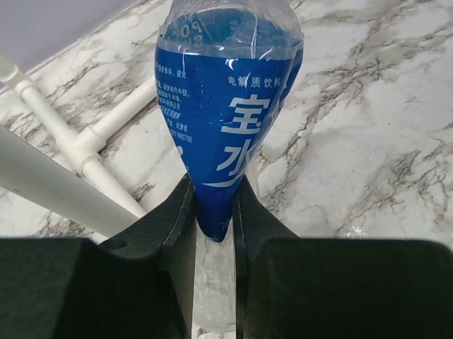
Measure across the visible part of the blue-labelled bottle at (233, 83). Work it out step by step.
Actual span ≈ 4.5 cm
Opposite edges: (154, 65), (285, 95)
Apparent span = sqrt((285 - 154)^2 + (95 - 65)^2) = 134 px
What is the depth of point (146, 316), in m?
0.053
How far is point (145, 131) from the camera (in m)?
0.458
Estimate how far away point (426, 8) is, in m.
0.459
